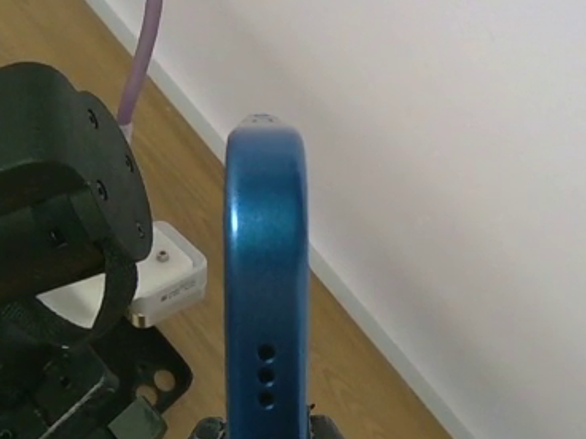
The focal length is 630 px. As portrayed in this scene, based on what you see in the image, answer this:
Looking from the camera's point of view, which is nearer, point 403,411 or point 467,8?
point 467,8

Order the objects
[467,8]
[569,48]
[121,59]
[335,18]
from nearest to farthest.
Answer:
[569,48] → [467,8] → [335,18] → [121,59]

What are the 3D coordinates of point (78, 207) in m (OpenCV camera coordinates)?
(-0.060, -0.003, 0.172)

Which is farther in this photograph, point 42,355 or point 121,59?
point 121,59

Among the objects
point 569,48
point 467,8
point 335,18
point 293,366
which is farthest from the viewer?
point 335,18

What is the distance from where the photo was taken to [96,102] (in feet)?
0.662

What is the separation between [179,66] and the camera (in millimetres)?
596

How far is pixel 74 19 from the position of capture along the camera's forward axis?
22.47 inches

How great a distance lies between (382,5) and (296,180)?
1.359ft

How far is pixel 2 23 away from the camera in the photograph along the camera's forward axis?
0.526 metres

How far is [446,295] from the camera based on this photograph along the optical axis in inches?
20.44

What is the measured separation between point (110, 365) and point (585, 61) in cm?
35.7

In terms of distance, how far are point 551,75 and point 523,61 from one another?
2.0 centimetres

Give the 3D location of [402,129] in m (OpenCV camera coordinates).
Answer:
(0.082, -0.068, 0.481)

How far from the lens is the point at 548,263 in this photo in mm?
454

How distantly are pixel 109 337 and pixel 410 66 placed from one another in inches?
11.27

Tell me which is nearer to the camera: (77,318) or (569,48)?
(77,318)

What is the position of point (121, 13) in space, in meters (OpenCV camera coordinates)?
(-0.170, -0.204, 0.614)

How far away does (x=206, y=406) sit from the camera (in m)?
0.434

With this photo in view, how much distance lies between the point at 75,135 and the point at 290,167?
12.1 cm

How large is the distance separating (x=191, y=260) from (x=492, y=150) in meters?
0.248

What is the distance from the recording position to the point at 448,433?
0.536 m

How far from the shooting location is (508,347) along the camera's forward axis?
503 mm
